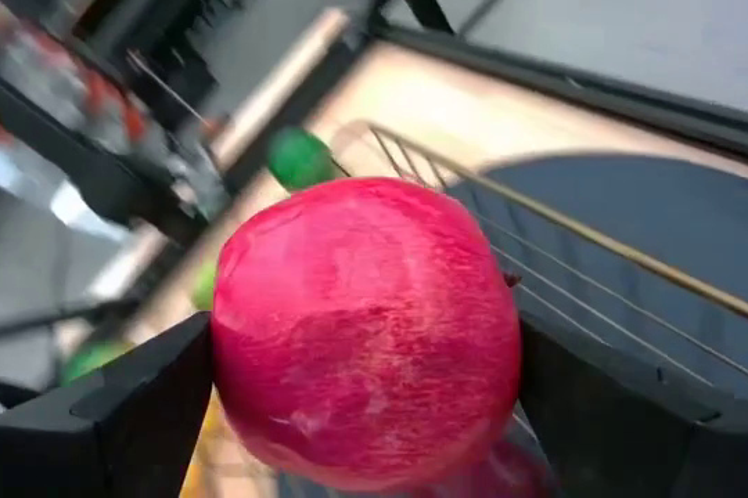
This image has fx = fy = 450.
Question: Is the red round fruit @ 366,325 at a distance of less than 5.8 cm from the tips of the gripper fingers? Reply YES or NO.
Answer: YES

